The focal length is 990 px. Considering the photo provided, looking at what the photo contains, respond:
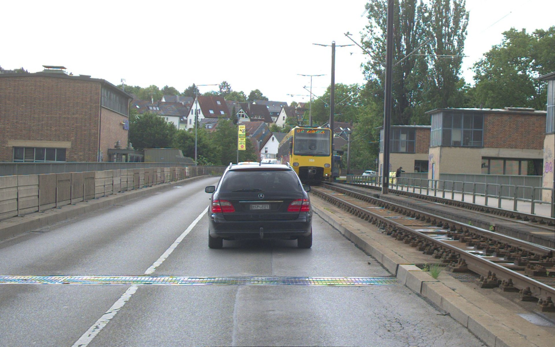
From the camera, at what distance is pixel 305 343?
8.21m

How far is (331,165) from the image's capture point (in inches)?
2453

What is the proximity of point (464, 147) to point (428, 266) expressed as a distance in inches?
2096

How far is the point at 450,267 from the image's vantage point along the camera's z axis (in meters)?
13.8

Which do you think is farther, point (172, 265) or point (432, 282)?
point (172, 265)

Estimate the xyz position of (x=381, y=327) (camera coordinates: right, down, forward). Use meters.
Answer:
(0.97, 1.43, 9.07)

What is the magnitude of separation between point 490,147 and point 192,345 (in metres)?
59.5

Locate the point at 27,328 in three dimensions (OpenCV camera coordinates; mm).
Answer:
(-2200, 1390, 8765)

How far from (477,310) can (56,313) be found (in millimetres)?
3991

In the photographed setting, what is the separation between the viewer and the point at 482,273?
12969 mm

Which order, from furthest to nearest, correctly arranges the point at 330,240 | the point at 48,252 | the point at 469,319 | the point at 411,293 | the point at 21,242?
the point at 330,240 → the point at 21,242 → the point at 48,252 → the point at 411,293 → the point at 469,319

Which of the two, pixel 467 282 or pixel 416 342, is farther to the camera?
pixel 467 282

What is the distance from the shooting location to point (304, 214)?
51.8 ft

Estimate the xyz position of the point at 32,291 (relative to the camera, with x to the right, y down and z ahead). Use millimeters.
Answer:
(-2711, 1346, 11034)

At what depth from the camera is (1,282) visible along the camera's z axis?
11958mm

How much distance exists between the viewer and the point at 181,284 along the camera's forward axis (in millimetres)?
11863

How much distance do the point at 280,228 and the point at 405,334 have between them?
7.01m

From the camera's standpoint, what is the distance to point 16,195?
20721 millimetres

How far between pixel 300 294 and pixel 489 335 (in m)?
3.27

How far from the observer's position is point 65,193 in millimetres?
25899

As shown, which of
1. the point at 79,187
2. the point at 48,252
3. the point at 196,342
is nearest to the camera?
the point at 196,342

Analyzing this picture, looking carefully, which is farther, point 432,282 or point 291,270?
point 291,270

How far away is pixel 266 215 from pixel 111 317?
662cm
